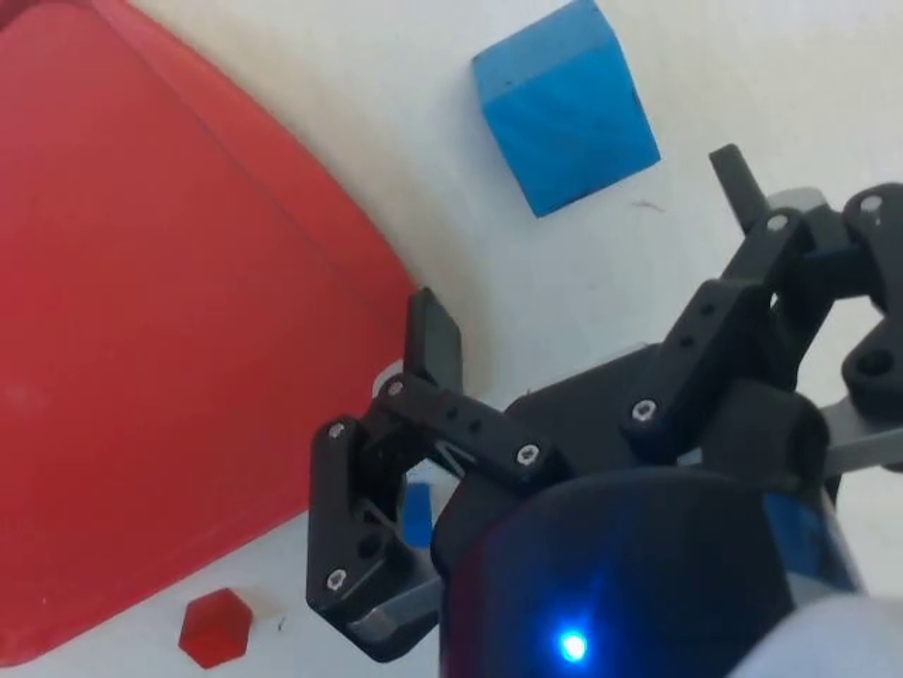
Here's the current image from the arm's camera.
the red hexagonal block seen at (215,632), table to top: 3.1 cm
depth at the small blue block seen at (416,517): 45.1 cm
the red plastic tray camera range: 38.3 cm
